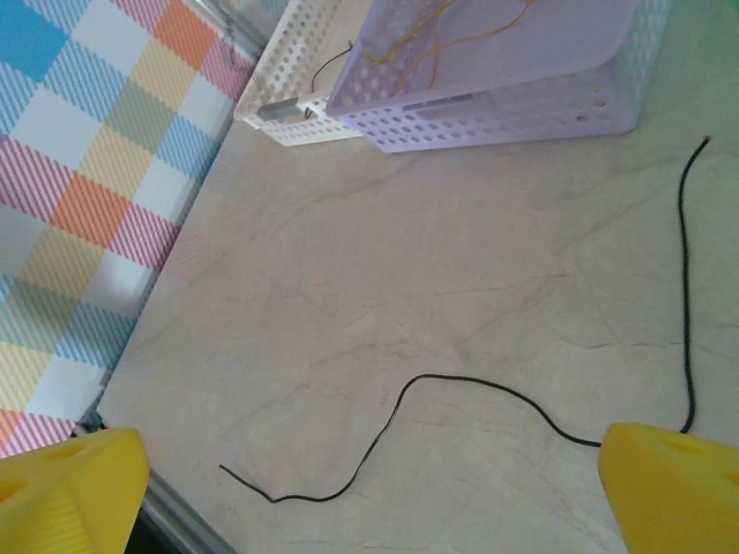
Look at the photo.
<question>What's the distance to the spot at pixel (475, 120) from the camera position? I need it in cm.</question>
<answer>35.2</answer>
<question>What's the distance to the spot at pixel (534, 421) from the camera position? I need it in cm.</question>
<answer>27.6</answer>
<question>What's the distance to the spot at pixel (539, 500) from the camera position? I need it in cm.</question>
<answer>25.6</answer>
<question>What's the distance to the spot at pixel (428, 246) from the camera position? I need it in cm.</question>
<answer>38.7</answer>
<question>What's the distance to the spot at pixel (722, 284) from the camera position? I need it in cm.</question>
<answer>24.3</answer>
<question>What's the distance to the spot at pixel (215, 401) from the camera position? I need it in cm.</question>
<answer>49.2</answer>
